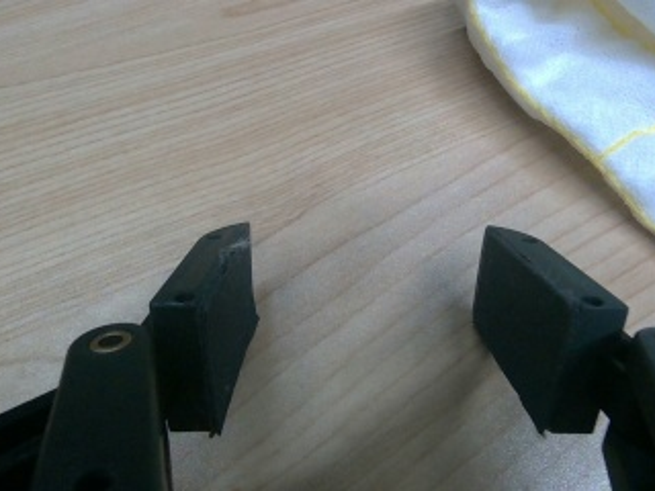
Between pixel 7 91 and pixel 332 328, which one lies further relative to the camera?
pixel 7 91

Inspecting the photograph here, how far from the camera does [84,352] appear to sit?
0.201 ft

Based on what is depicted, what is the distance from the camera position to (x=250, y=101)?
14.2 cm

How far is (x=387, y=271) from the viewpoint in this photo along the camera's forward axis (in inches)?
4.48

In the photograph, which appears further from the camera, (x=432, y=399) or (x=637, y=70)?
(x=637, y=70)

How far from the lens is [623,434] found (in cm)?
6.5

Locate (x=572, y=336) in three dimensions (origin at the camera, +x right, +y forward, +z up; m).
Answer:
(0.037, 0.067, -0.014)

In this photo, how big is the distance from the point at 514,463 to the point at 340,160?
88mm

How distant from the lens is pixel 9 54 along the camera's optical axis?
0.152 metres

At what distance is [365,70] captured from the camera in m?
0.150

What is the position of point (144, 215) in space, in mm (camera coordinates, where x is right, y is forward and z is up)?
(-50, 121, 8)

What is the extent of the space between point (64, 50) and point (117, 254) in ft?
0.290

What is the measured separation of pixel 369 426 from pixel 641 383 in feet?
0.174

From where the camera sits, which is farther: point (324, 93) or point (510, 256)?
point (324, 93)

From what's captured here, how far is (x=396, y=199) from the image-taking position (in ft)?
0.408

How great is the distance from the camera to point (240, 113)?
14.0cm

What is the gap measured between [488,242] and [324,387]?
47 mm

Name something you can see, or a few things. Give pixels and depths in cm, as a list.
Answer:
- cloth (647, 101): 12.3 cm
